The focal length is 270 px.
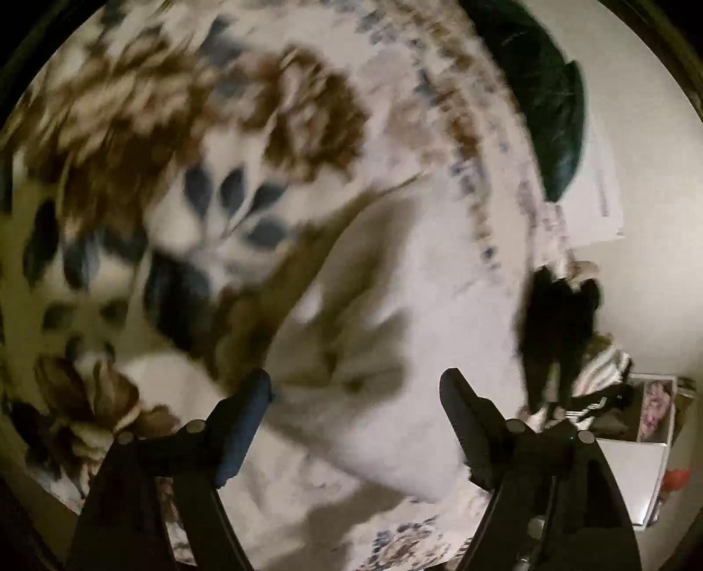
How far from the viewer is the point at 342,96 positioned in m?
0.194

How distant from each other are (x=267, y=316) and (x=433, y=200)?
21.5cm

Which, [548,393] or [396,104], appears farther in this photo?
[548,393]

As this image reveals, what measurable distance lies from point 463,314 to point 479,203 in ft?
0.586

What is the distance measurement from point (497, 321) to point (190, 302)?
0.417 metres

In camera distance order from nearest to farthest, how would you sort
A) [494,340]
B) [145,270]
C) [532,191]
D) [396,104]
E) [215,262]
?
[145,270] < [215,262] < [396,104] < [494,340] < [532,191]

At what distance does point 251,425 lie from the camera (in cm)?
8.3

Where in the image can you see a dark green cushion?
(549,88)

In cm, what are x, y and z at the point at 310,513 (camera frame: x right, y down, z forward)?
(-4.0, 20.0, 18.7)

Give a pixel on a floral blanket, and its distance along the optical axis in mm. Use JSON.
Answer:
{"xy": [184, 144], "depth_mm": 123}

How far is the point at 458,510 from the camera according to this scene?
1.332ft

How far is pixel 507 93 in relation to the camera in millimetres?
564

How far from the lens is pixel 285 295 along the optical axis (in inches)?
6.83

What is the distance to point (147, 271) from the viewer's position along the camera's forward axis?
0.388ft

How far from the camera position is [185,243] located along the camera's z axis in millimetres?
131

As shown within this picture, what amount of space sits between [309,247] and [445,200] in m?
0.195

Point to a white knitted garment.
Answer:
[422,316]

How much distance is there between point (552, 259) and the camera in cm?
82.2

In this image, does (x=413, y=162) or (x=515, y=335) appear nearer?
(x=413, y=162)

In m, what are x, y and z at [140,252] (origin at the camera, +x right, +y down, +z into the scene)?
(-0.120, -0.025, 0.115)
